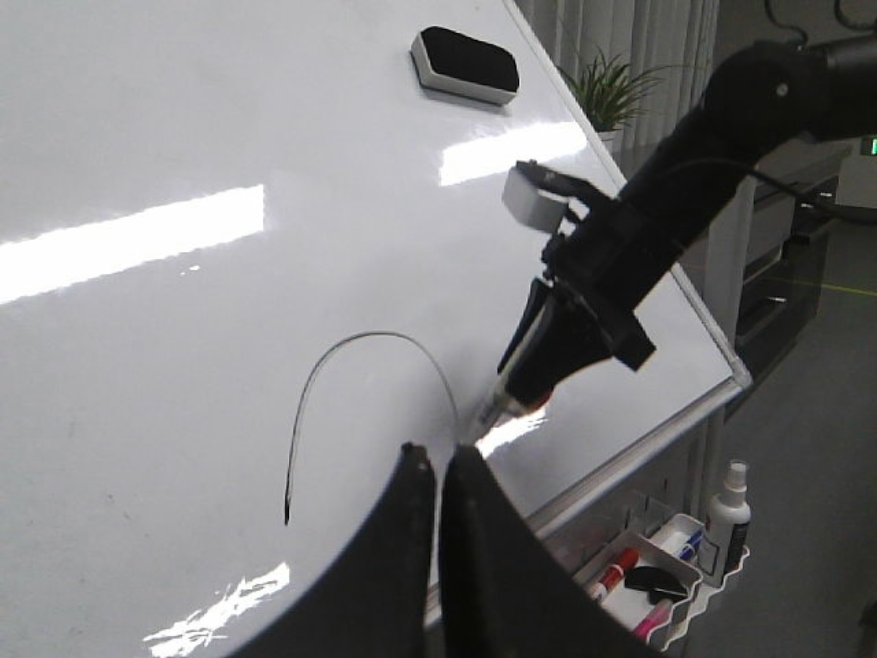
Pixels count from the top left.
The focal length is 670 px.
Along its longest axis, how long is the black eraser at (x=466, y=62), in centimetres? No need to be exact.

12cm

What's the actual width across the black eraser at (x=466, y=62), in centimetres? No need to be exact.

6cm

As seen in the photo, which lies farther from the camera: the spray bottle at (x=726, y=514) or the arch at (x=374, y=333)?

The spray bottle

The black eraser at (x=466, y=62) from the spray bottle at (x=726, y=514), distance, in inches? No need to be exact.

20in

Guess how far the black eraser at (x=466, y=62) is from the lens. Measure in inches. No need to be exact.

26in

